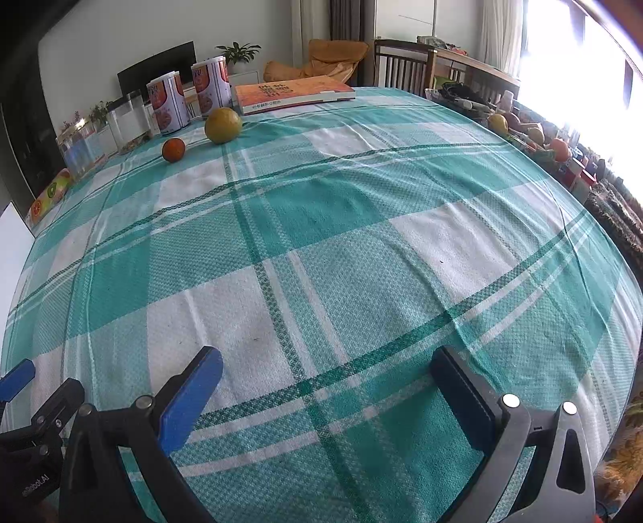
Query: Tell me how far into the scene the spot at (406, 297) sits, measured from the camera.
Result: Somewhere near 127 millimetres.
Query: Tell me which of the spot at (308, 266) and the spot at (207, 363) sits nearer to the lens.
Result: That would be the spot at (207, 363).
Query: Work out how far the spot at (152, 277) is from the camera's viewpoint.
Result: About 139 millimetres.
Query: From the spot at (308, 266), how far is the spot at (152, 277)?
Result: ~109 millimetres
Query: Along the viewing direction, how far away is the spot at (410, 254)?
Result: Somewhere near 145 millimetres.
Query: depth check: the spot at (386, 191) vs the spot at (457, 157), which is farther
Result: The more distant is the spot at (457, 157).
